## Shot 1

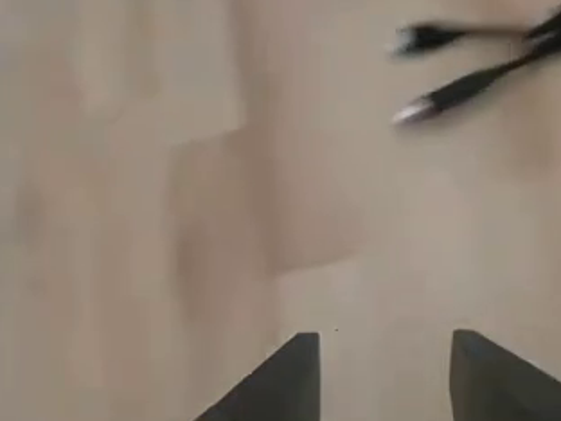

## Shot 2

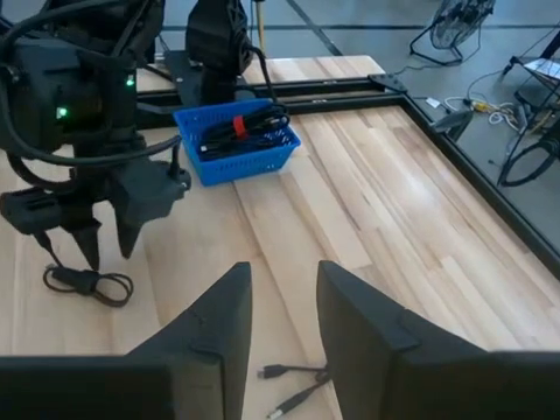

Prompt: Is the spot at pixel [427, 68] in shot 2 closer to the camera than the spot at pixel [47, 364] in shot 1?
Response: Nope.

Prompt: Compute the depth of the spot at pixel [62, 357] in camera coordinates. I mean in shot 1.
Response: 30.3 cm.

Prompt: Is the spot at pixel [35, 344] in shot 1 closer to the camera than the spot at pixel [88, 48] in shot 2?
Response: Nope.

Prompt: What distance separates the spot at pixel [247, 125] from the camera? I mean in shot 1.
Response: 29.9 cm.

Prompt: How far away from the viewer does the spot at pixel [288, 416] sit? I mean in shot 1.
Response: 6.9 cm.

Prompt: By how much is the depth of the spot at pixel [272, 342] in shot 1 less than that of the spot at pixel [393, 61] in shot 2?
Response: 254.0 cm.

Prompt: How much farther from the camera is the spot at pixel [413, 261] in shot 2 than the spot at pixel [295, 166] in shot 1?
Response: 22.8 cm.

